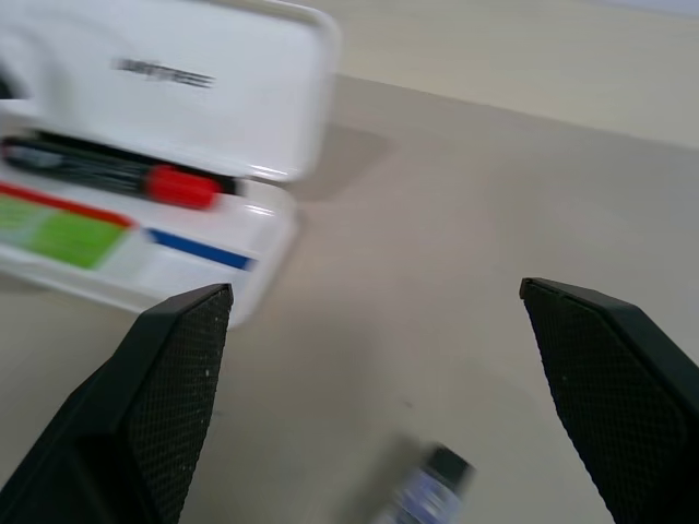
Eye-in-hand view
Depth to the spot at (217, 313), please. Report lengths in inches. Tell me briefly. Depth: 3.7 in.
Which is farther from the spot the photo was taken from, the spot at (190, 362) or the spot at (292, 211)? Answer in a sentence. That would be the spot at (292, 211).
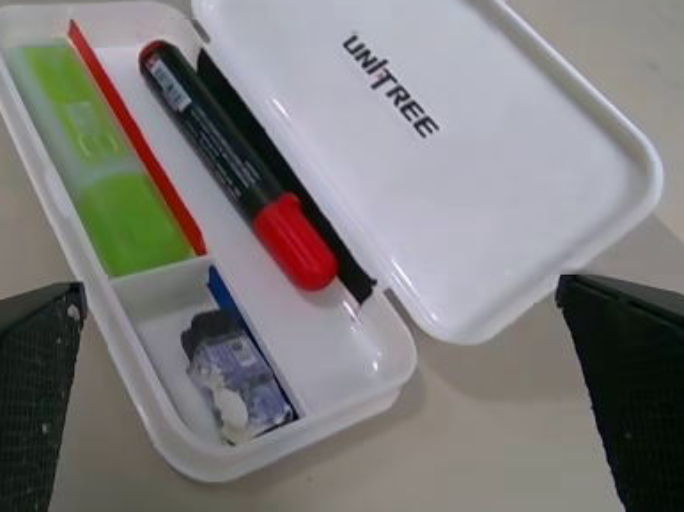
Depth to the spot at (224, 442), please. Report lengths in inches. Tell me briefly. Depth: 8.0 in.
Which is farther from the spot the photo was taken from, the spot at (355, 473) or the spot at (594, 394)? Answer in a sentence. That would be the spot at (355, 473).
